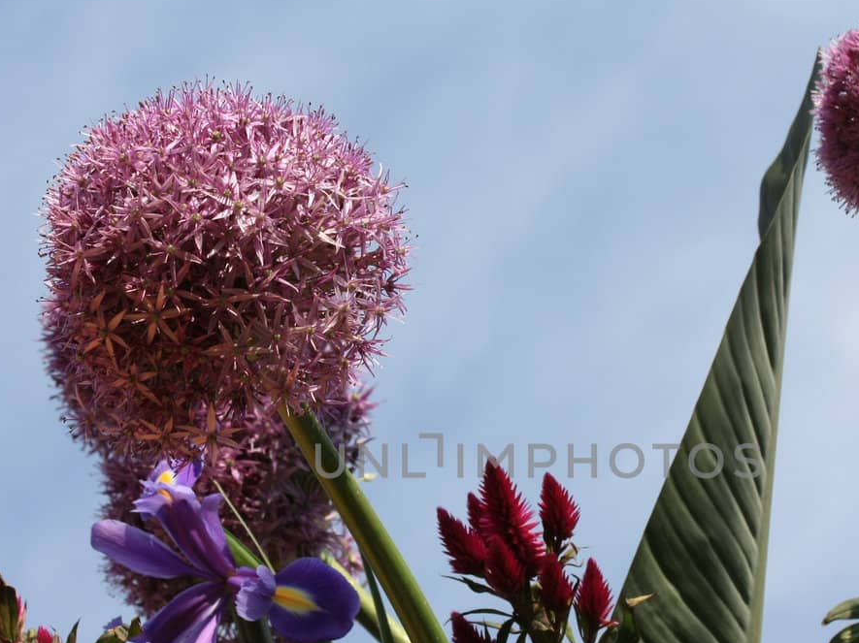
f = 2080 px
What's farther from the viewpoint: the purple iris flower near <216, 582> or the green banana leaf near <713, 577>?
the green banana leaf
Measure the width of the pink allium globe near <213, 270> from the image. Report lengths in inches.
6 inches
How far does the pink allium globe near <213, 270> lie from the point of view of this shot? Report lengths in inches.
31 inches
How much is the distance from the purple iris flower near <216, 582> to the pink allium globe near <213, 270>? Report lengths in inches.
6 inches
